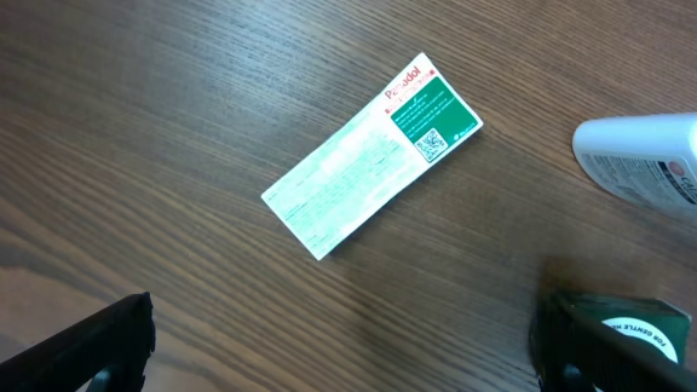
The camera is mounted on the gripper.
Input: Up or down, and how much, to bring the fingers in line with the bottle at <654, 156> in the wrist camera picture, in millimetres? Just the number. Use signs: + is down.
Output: -8
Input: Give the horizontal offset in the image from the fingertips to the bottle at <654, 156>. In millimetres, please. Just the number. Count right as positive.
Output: 129
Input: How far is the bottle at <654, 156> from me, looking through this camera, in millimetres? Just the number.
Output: 162
